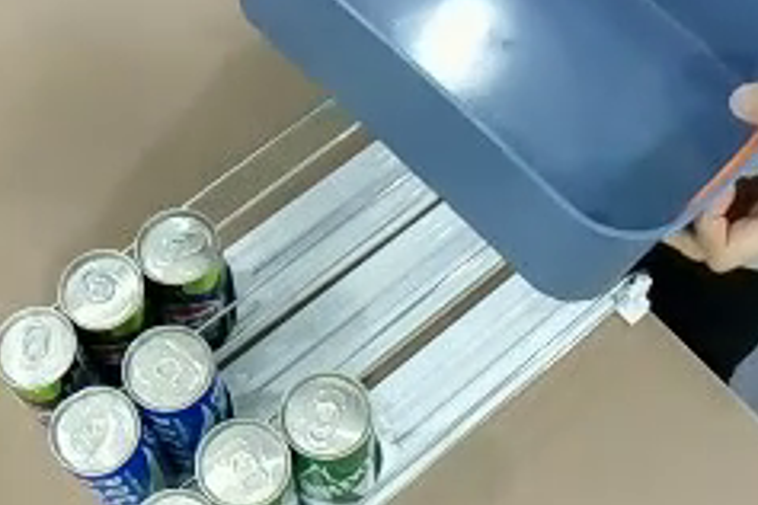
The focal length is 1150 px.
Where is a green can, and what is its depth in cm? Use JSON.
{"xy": [331, 423], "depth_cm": 61.9}
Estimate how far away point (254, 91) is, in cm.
88.1
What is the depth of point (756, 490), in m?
0.735
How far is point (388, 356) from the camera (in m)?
0.782
